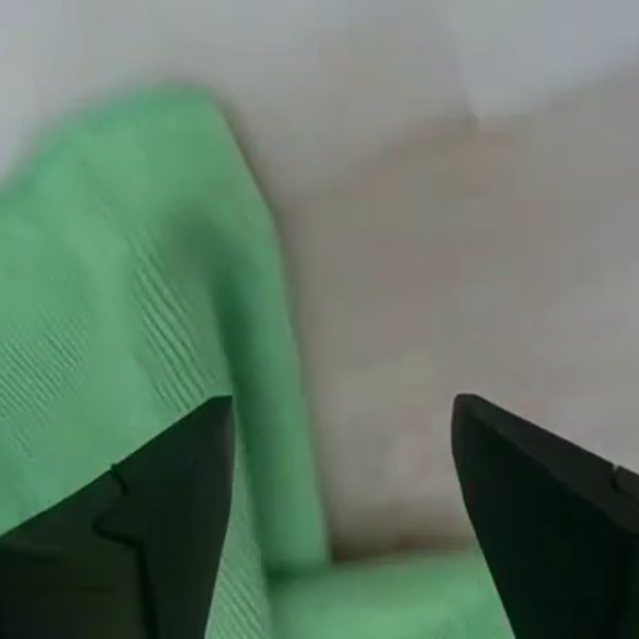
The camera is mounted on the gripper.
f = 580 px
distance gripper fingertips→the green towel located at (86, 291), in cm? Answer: Around 7.5 cm to the green towel located at (86, 291).
